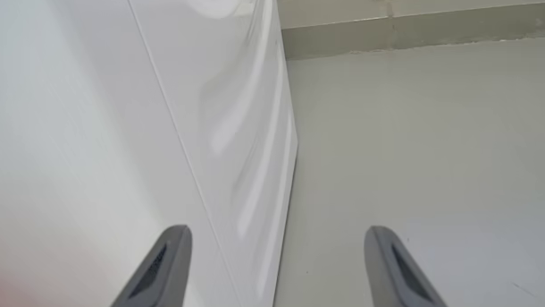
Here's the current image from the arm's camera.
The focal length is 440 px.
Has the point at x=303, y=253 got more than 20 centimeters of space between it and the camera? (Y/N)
Y
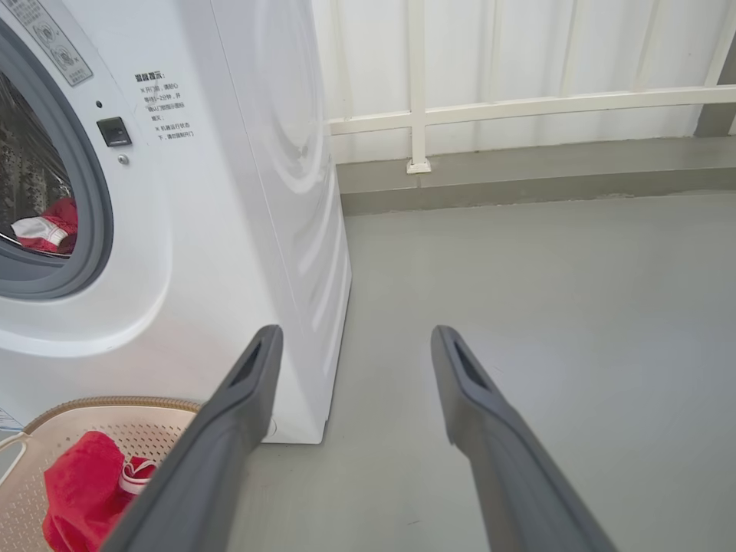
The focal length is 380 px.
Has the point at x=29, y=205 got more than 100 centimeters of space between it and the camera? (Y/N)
N
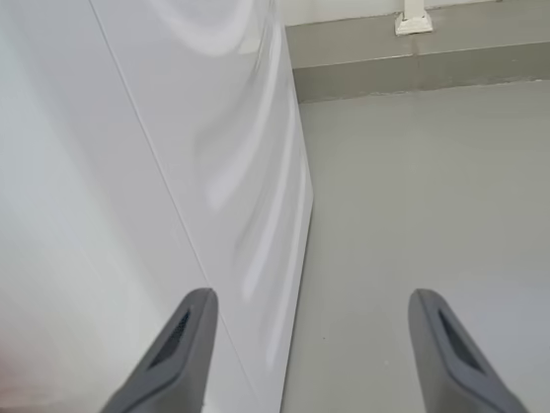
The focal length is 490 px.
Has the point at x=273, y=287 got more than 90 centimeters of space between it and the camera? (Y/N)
N
